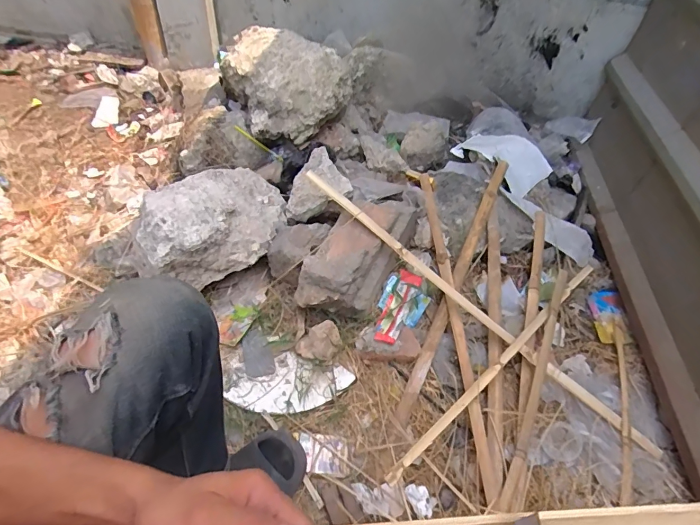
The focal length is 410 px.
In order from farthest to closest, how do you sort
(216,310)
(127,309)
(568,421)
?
(216,310)
(568,421)
(127,309)

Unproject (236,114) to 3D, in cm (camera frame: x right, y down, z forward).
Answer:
(-31.9, -41.9, 116.4)

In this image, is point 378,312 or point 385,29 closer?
point 378,312

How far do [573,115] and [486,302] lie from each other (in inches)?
33.83

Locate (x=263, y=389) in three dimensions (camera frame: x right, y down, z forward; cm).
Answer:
(-17.6, 25.9, 84.5)

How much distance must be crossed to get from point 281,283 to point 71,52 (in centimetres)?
120.3

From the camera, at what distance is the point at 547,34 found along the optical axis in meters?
1.270

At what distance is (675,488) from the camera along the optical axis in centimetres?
75.4

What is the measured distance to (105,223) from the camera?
3.322 ft

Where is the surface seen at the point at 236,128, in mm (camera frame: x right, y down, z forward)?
(-307, -363, 1121)

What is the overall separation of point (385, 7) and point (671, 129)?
0.869m

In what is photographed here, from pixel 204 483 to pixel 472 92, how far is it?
145.3cm

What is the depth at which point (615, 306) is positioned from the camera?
1019 mm

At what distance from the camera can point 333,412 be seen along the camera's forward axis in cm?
82.0

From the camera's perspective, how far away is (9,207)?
102.0 cm

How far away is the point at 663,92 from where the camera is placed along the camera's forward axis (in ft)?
3.409

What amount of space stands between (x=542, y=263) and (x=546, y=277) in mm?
37

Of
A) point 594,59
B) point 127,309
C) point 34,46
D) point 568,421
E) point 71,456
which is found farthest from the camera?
point 34,46

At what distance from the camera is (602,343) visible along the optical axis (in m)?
0.957

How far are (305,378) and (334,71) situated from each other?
2.642 ft

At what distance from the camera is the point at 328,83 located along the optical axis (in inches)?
43.90

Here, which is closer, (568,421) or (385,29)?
(568,421)

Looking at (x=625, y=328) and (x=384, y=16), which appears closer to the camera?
(x=625, y=328)
